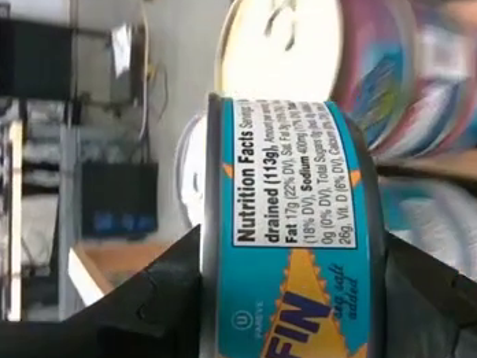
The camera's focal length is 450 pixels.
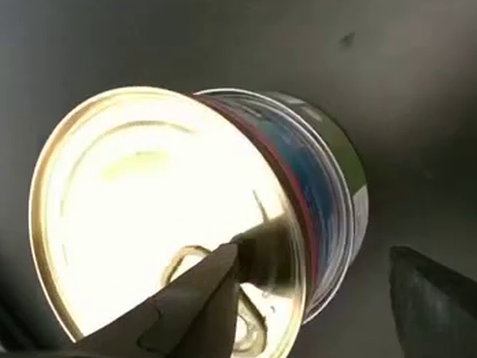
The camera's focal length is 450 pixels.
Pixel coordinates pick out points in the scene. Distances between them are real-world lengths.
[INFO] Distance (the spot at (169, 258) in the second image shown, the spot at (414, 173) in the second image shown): 0.091 metres
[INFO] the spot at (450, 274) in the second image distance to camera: 0.079 metres
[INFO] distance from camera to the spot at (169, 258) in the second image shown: 0.106 metres
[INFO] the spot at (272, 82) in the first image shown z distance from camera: 0.189 metres
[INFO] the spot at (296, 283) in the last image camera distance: 0.095 metres
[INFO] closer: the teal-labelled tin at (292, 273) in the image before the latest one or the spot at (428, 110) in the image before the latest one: the teal-labelled tin at (292, 273) in the image before the latest one
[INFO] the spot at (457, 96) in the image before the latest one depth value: 0.188 metres
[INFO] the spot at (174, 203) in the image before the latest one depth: 2.613 metres
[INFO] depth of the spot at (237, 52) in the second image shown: 0.170 metres
